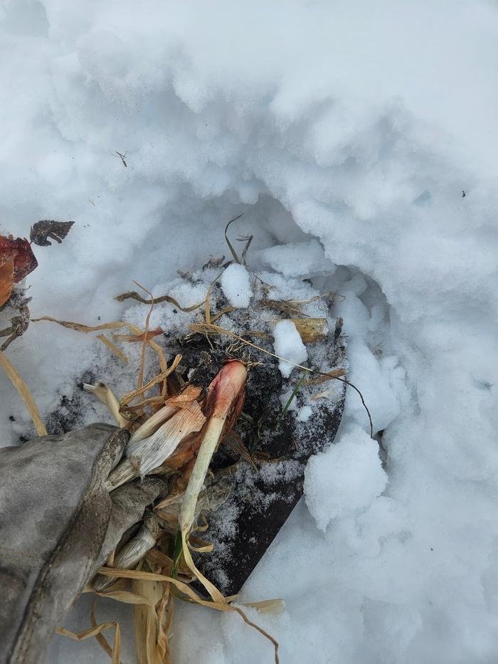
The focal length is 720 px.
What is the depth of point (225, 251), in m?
0.534
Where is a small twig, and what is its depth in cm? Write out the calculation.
Pixel: (156, 300)
Endpoints: (116, 295), (201, 306)
Size in the image = sqrt((201 - 116)^2 + (306 - 295)^2) = 86 px
Physical size ≈ 5.8 cm
Depth = focal length * physical size / size in the image = 720 * 5.8 / 86 = 48.6 cm
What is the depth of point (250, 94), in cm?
45.3
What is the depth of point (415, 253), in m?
0.470
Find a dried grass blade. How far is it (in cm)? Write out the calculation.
Pixel: (107, 326)
Endpoints: (31, 319), (163, 351)
Size in the image = sqrt((163 - 31)^2 + (351 - 319)^2) = 136 px
Physical size ≈ 9.0 cm
Depth = focal length * physical size / size in the image = 720 * 9.0 / 136 = 47.6 cm
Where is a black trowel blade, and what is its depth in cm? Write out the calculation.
Pixel: (269, 477)
Endpoints: (220, 588), (341, 346)
Size in the image = sqrt((341 - 220)^2 + (588 - 346)^2) = 271 px
Physical size ≈ 18.4 cm
Depth = focal length * physical size / size in the image = 720 * 18.4 / 271 = 48.9 cm
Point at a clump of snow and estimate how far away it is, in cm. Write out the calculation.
Pixel: (343, 477)
Endpoints: (315, 520), (371, 438)
Size in the image = sqrt((371 - 315)^2 + (520 - 438)^2) = 99 px
Physical size ≈ 6.7 cm
Depth = focal length * physical size / size in the image = 720 * 6.7 / 99 = 48.7 cm
